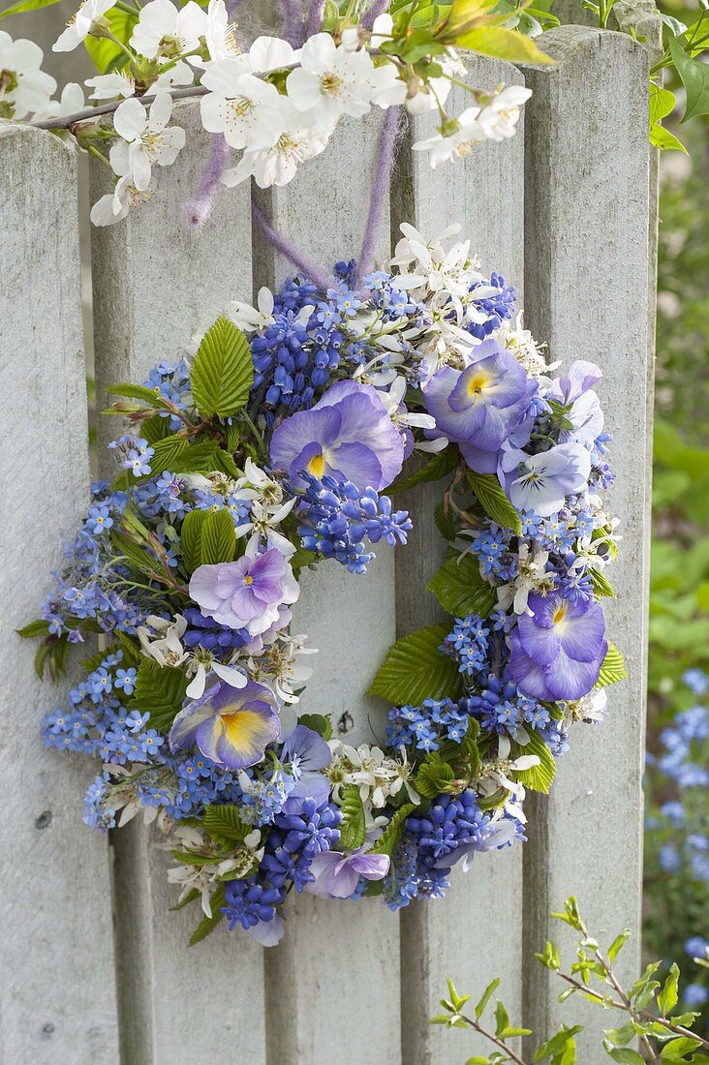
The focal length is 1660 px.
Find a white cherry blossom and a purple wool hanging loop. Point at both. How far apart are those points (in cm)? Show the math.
White cherry blossom: pixel (283, 151), depth ≈ 65.4 cm
Purple wool hanging loop: pixel (380, 188), depth ≈ 70.5 cm
Gap across the image ≈ 3.9 cm
Depth gap = 70.5 - 65.4 = 5.1 cm
Total distance = √(gap across the image² + depth gap²) = √(3.9² + 5.1²) = 6.4 cm
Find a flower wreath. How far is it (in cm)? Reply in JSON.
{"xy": [293, 507], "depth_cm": 66.8}
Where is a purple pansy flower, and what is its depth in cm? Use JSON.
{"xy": [341, 439], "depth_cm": 66.4}
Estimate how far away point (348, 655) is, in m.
0.739
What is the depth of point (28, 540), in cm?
68.3
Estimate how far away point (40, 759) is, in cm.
70.0
